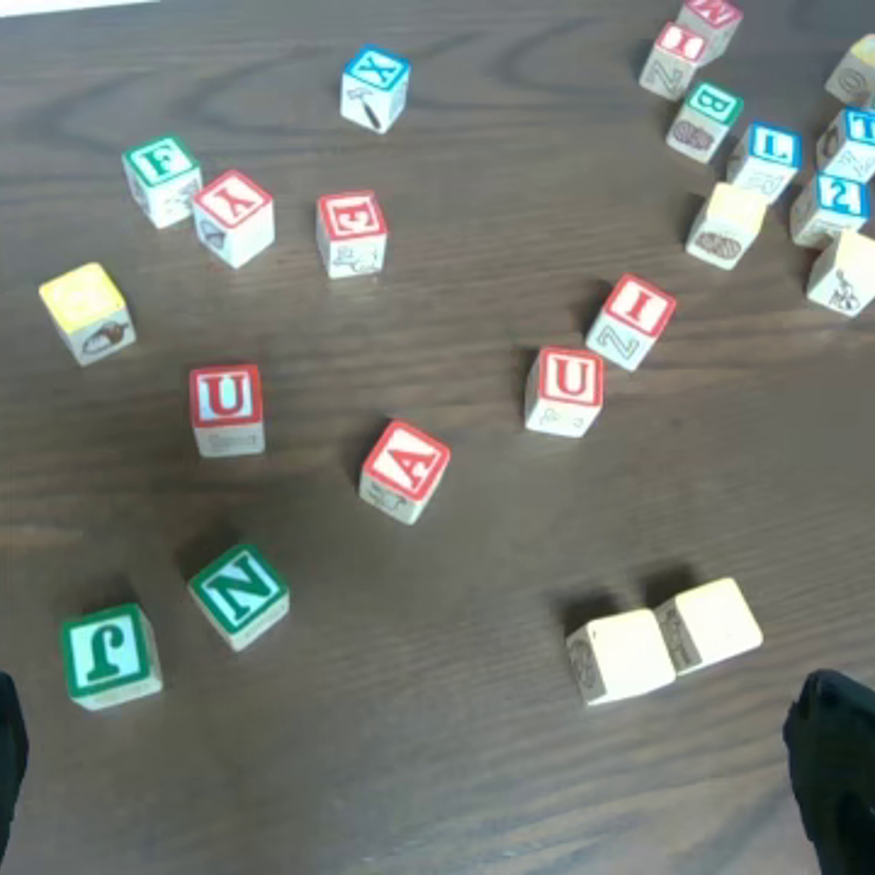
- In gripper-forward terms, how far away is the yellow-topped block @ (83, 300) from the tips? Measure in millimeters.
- 282 mm
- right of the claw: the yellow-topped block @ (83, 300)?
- no
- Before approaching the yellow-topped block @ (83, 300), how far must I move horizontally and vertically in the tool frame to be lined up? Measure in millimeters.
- left by 145 mm, down by 30 mm
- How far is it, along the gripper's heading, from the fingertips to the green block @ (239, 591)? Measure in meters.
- 0.182 m
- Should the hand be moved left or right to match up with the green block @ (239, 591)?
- left
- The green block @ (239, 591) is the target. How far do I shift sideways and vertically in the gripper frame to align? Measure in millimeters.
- left by 63 mm, down by 119 mm
